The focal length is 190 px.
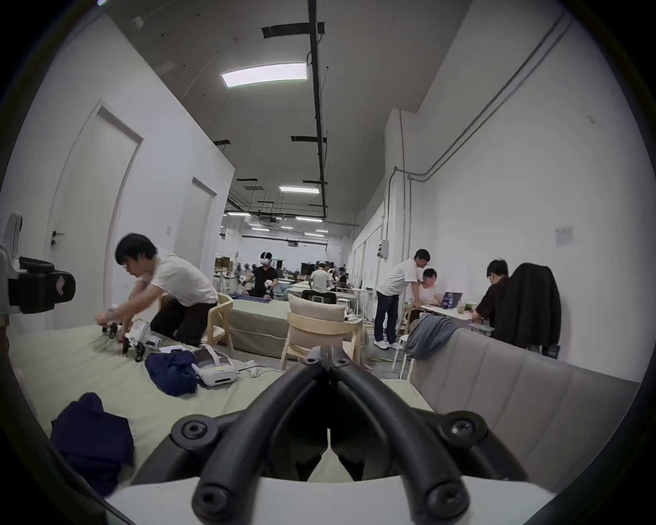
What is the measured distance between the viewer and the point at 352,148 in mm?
5725

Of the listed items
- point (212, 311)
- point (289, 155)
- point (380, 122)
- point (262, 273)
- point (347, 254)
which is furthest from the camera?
point (347, 254)

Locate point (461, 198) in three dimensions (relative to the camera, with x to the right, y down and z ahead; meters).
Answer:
(1.967, -0.953, 2.325)

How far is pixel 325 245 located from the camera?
26.840 ft

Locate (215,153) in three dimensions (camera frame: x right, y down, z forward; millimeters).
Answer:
(-2086, -2021, 2827)

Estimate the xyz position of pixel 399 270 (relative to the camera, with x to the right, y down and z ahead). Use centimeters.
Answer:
(99.1, 10.7, 259.6)

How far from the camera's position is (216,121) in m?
4.28

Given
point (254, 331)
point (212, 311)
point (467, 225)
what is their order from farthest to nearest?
1. point (467, 225)
2. point (254, 331)
3. point (212, 311)

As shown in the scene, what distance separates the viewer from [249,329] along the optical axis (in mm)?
1905

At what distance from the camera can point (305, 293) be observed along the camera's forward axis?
508.6 cm

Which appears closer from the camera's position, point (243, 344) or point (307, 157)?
point (243, 344)

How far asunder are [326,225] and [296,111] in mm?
4817

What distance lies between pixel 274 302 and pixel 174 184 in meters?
2.36

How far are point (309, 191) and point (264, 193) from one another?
408.6 centimetres

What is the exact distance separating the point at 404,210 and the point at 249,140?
220.76 inches

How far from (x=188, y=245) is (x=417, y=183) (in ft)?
14.81

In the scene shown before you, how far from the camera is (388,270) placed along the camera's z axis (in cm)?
373.5

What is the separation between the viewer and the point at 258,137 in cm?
533.6

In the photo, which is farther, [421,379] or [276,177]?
[276,177]

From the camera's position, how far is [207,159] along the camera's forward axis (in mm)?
2657

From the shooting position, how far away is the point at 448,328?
655 mm

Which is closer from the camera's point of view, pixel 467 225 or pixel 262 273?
pixel 467 225

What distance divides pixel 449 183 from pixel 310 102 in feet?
12.69
